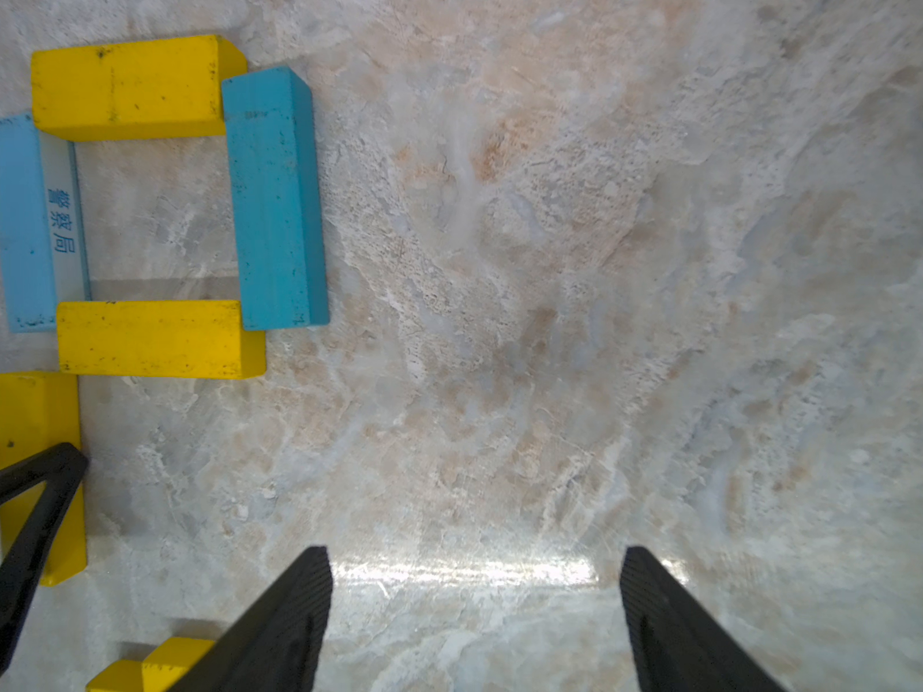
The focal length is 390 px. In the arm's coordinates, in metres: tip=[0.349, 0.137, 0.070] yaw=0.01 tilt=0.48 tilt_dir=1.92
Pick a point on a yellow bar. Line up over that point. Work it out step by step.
Yellow bar: pixel (137, 337)
Where the gripper would land: (508, 483)
Offset right in the picture ≈ -0.153 m
Offset up in the picture ≈ 0.052 m
Picture right, in the arm's axes = (cos(yaw), sin(yaw)) = (cos(0.01), sin(0.01)) = (1.000, 0.010)
Picture up, in the arm's axes = (-sin(yaw), cos(yaw)) = (-0.010, 1.000)
Move = offset right × picture right + offset up × picture up = -0.153 × (1.000, 0.010) + 0.052 × (-0.010, 1.000) = (-0.154, 0.050) m
Goal = tip + move = (0.349, 0.137) + (-0.154, 0.050) = (0.195, 0.187) m
Distance to move = √((-0.154)² + 0.050²) = 0.162 m
Lined up already (within 0.02 m)? 0.162 ≥ 0.02, so no
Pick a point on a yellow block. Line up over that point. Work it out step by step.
Yellow block: pixel (141, 90)
Where the gripper would land: (508, 483)
Offset right in the picture ≈ -0.146 m
Offset up in the picture ≈ 0.143 m
Picture right, in the arm's axes = (cos(yaw), sin(yaw)) = (cos(0.01), sin(0.01)) = (1.000, 0.010)
Picture up, in the arm's axes = (-sin(yaw), cos(yaw)) = (-0.010, 1.000)
Move = offset right × picture right + offset up × picture up = -0.146 × (1.000, 0.010) + 0.143 × (-0.010, 1.000) = (-0.147, 0.142) m
Goal = tip + move = (0.349, 0.137) + (-0.147, 0.142) = (0.202, 0.279) m
Distance to move = √((-0.147)² + 0.142²) = 0.204 m
Lined up already (within 0.02 m)? 0.204 ≥ 0.02, so no
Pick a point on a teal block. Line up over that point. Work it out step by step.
Teal block: pixel (267, 99)
Where the gripper would land: (508, 483)
Offset right in the picture ≈ -0.090 m
Offset up in the picture ≈ 0.135 m
Picture right, in the arm's axes = (cos(yaw), sin(yaw)) = (cos(0.01), sin(0.01)) = (1.000, 0.010)
Picture up, in the arm's axes = (-sin(yaw), cos(yaw)) = (-0.010, 1.000)
Move = offset right × picture right + offset up × picture up = -0.090 × (1.000, 0.010) + 0.135 × (-0.010, 1.000) = (-0.091, 0.134) m
Goal = tip + move = (0.349, 0.137) + (-0.091, 0.134) = (0.258, 0.271) m
Distance to move = √((-0.091)² + 0.134²) = 0.162 m
Lined up already (within 0.02 m)? 0.162 ≥ 0.02, so no
